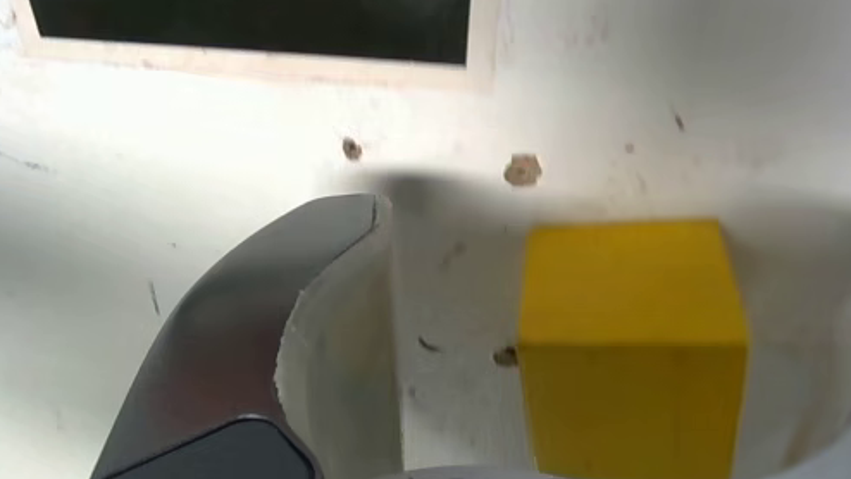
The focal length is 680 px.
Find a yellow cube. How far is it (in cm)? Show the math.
Location: (631, 324)
Edges: (519, 353), (746, 353)
Span in pixels = 746 - 519 = 227 px
Actual span ≈ 3.9 cm
Distance = focal length * actual span / span in pixels = 680 * 3.9 / 227 = 11.7 cm
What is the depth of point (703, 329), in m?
0.12
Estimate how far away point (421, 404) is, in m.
0.20
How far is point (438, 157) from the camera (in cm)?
15.0
